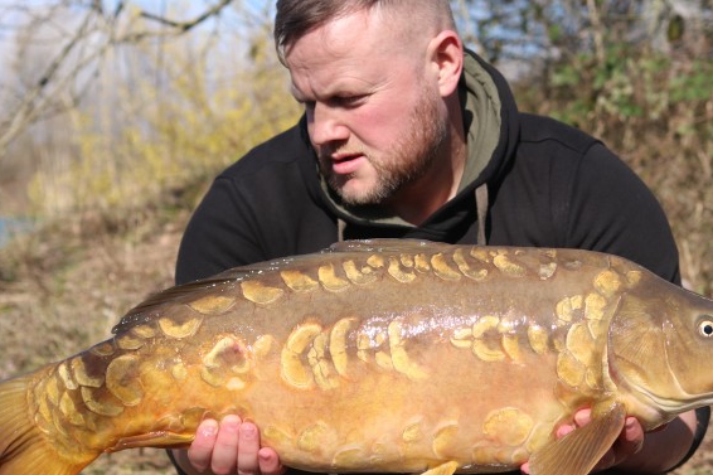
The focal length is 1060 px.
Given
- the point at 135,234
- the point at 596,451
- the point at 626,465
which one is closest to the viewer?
the point at 596,451

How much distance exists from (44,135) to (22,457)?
6.95m

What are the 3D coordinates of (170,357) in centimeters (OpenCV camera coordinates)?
(-27, 17, 154)

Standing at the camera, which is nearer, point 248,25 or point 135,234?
point 248,25

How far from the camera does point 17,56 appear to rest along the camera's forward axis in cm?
499

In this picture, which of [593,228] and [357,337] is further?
[593,228]

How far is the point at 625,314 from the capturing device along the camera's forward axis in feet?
4.96

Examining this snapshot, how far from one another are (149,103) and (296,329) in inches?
241

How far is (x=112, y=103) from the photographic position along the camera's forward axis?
731cm

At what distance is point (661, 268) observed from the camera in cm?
189

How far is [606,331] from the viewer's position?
1.50m

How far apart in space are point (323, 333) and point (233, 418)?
7.1 inches

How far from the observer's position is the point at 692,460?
3.02m

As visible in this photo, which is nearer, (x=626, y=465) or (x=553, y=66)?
(x=626, y=465)

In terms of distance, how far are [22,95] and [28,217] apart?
2.02 m

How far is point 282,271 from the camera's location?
1600 mm

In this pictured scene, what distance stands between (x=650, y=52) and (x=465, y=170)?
10.4 ft

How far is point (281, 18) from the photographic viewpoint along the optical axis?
1886 mm

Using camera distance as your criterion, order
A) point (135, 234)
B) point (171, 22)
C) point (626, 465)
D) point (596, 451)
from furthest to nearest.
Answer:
point (135, 234), point (171, 22), point (626, 465), point (596, 451)

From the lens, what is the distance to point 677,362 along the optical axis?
4.86 feet

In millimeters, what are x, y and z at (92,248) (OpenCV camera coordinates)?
(-1526, 66, 6167)

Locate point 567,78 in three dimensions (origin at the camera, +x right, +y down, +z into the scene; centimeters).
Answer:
(98, -74, 493)

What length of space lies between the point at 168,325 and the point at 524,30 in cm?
415
